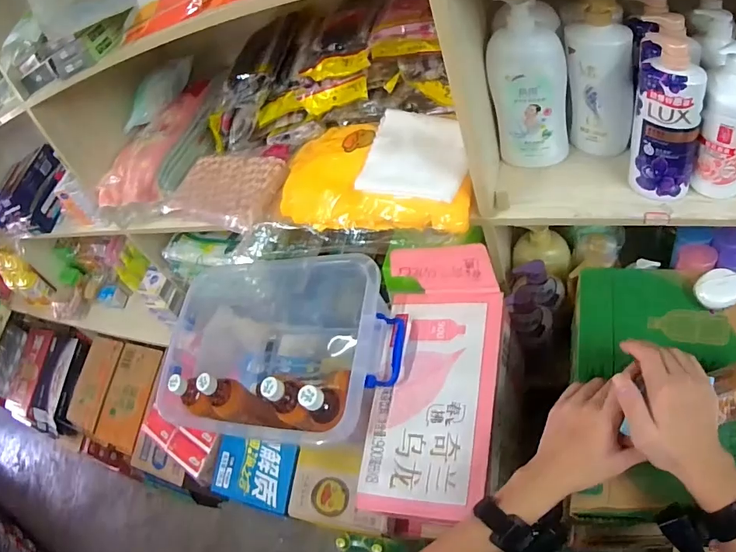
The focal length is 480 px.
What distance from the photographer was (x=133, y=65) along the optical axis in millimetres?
834

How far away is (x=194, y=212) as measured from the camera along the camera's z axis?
837 millimetres

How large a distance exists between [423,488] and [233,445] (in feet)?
1.63

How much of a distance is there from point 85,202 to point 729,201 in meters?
1.24

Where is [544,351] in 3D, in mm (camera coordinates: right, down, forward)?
(284, 127, 738)

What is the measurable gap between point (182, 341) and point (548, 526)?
67.9cm

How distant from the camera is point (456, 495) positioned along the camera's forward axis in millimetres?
511

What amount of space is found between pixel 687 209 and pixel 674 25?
25.7 cm

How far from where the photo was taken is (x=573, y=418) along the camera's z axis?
15.96 inches

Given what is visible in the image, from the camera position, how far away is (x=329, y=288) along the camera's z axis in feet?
3.09

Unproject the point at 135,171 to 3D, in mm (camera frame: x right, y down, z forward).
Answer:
(-456, -188, 829)

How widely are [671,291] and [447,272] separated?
0.30m

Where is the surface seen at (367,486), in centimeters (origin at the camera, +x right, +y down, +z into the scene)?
(-1.0, 26.5, 56.5)

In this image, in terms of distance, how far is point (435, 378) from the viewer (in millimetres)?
611

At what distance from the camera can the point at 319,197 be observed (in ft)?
2.34

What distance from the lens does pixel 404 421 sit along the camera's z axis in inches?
23.41

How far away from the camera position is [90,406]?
1.18 meters
